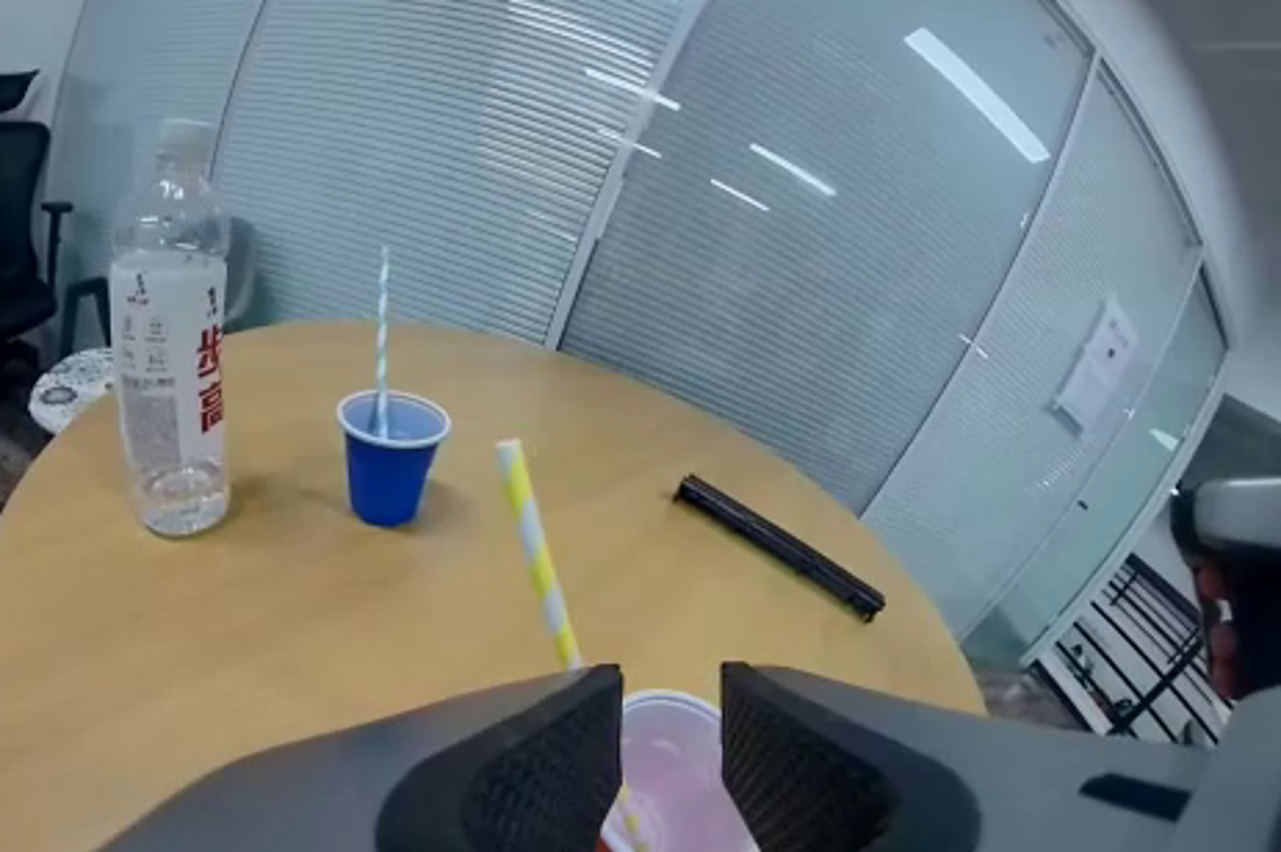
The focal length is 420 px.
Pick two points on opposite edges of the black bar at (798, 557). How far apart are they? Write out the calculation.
Physical span ≈ 26.2 cm
Opposite edges: (681, 483), (879, 609)
Span in pixels = √((879 - 681)² + (609 - 483)²) = 235 px
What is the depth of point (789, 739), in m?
0.067
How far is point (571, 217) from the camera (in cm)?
85.5
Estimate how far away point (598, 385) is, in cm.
75.4
